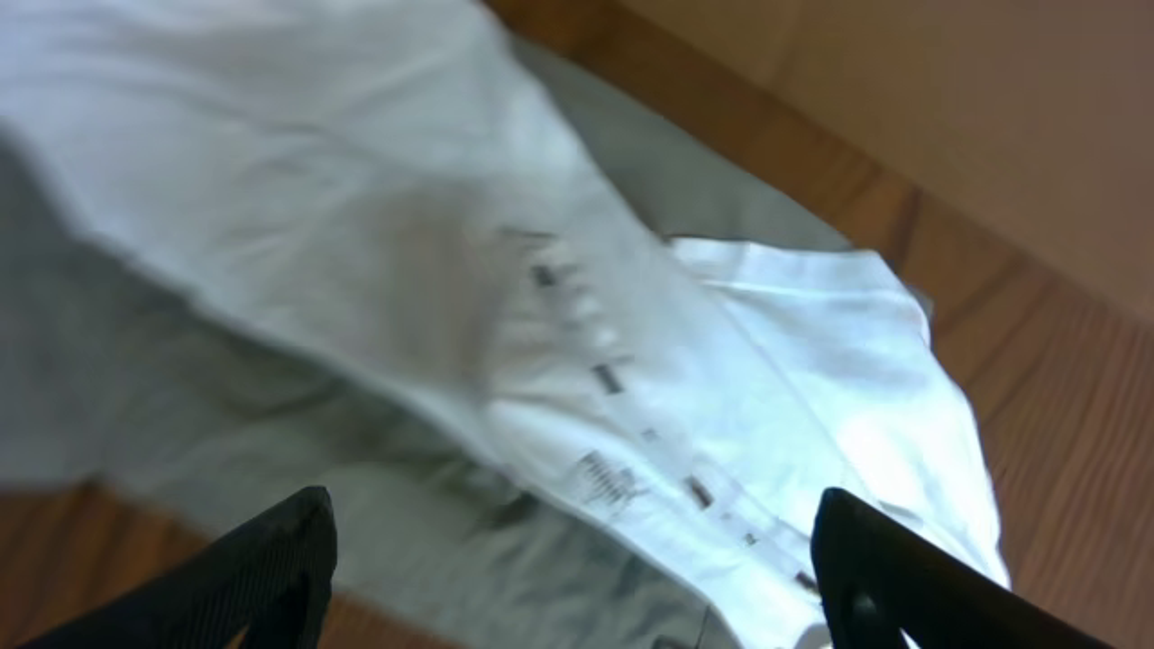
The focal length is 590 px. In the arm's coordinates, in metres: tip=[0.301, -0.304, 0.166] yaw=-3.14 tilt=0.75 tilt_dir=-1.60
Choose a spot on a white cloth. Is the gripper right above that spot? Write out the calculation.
White cloth: pixel (314, 152)
Where the gripper would land: (563, 526)
Offset right in the image ≈ -0.119 m
Offset up in the image ≈ 0.164 m
Image right, in the arm's axes = (cos(yaw), sin(yaw)) = (cos(-3.14), sin(-3.14)) = (-1.000, -0.002)
Image up, in the arm's axes = (-sin(yaw), cos(yaw)) = (0.002, -1.000)
Move = offset right × image right + offset up × image up = -0.119 × (-1.000, -0.002) + 0.164 × (0.002, -1.000) = (0.119, -0.164) m
New position = tip + move = (0.301, -0.304) + (0.119, -0.164) = (0.420, -0.468) m
Distance to move = √(0.119² + (-0.164)²) = 0.203 m
Lined up (within 0.02 m)? 0.203 ≥ 0.02, so no
